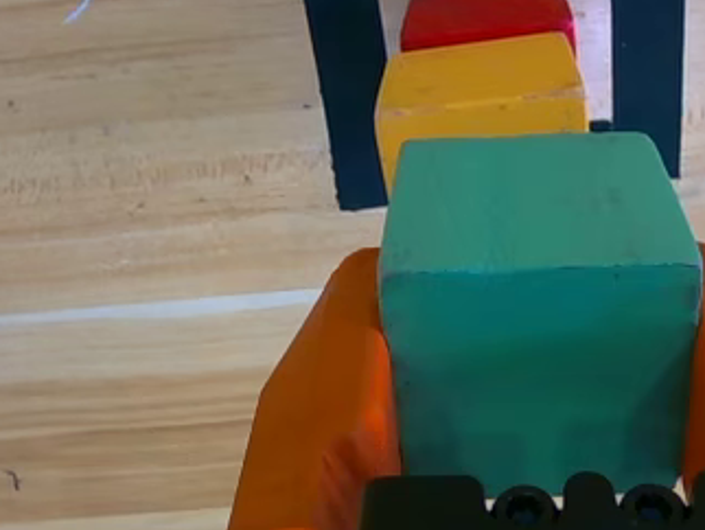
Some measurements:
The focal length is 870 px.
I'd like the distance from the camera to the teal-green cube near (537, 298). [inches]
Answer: 4.2 inches
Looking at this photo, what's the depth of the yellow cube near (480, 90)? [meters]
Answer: 0.162 meters
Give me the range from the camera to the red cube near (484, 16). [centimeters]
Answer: 20.0 centimeters
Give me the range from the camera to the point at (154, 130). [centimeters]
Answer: 25.6 centimeters
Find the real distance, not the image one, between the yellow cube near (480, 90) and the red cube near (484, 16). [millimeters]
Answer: 46 millimeters
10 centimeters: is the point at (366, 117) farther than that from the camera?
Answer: yep
